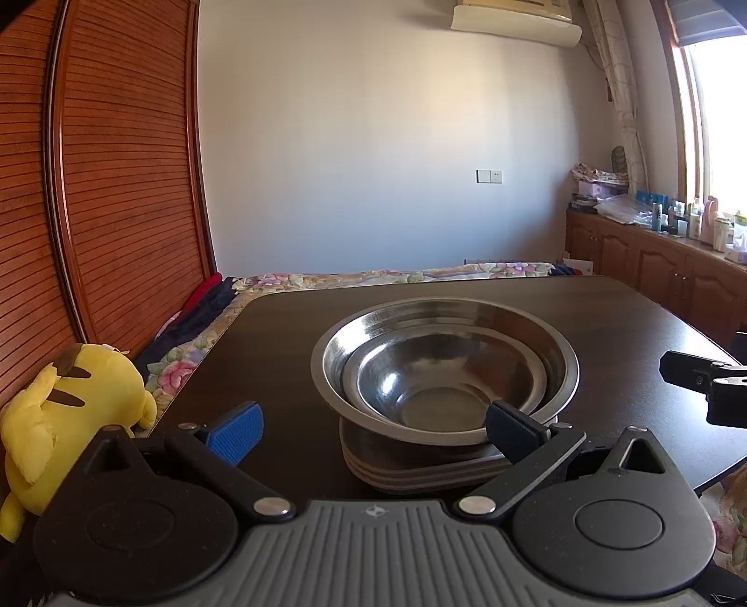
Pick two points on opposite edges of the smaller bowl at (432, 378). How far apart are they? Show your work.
True size ≈ 13.8 cm
Edge pixels: (341, 377), (546, 377)
Size in pixels = 546 - 341 = 205 px
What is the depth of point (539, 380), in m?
0.208
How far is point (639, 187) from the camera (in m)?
1.501
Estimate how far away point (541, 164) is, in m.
1.899
